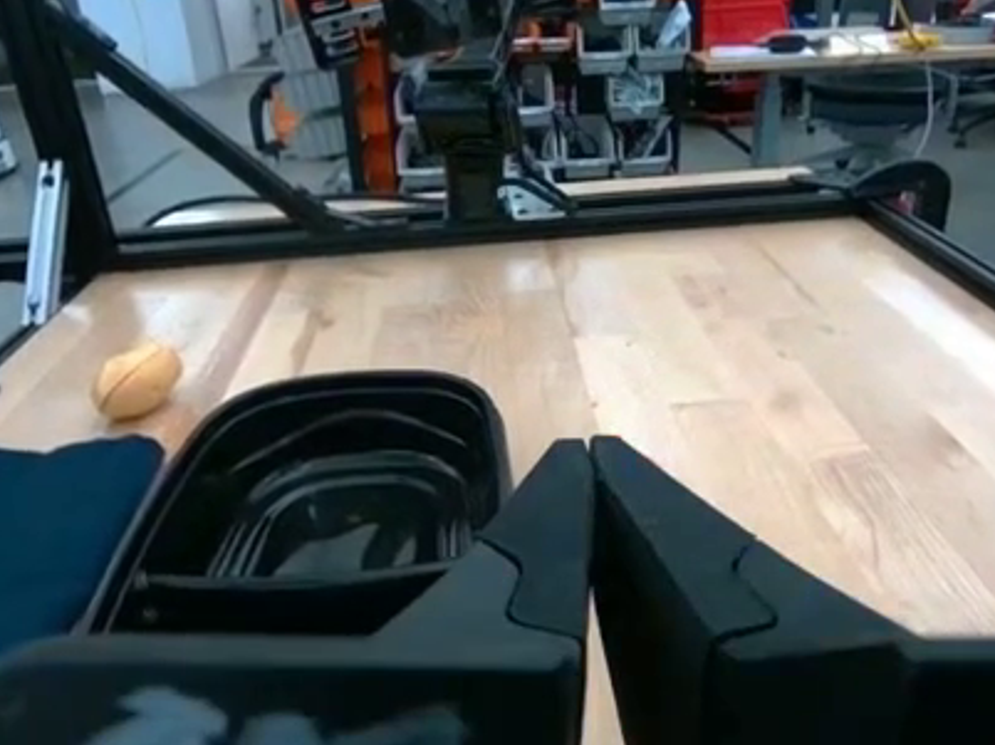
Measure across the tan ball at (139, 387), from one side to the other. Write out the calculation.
Real size ~ 4.0 cm
Edges: (124, 352), (150, 410)
Size in the image = sqrt((150 - 124)**2 + (410 - 352)**2) = 64 px
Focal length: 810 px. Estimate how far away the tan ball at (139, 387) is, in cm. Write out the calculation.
Distance = focal length * real size / size in the image = 810 * 4.0 / 64 = 50.6 cm
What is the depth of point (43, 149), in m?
0.665
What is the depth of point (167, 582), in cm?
31.0
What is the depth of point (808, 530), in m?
0.372
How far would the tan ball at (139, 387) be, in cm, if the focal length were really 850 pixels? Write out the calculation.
Distance = focal length * real size / size in the image = 850 * 4.0 / 64 = 53.1 cm
